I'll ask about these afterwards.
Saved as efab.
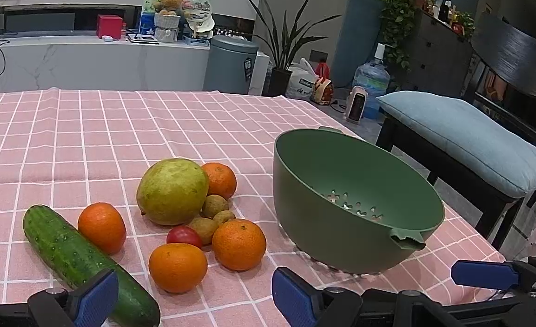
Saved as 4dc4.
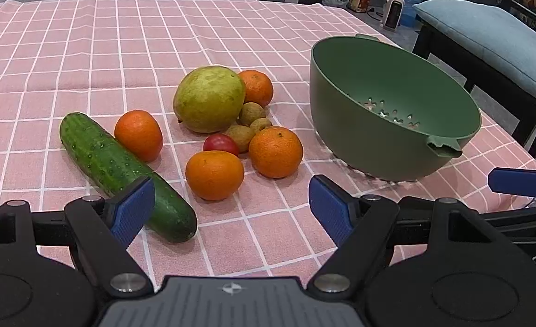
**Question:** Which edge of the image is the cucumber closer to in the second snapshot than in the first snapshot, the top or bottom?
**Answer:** top

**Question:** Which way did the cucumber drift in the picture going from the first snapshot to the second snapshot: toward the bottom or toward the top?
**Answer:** toward the top

